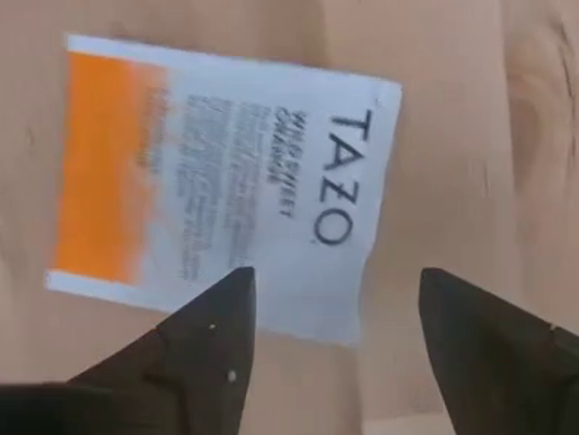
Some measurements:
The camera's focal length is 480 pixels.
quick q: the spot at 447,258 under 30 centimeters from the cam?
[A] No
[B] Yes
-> [B] Yes
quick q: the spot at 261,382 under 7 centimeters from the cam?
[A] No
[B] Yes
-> [A] No
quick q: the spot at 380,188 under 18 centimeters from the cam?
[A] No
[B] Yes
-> [B] Yes
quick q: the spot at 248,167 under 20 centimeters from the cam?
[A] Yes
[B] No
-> [A] Yes
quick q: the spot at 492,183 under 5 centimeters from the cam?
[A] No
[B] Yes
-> [A] No
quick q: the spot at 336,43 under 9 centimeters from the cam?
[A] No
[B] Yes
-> [A] No
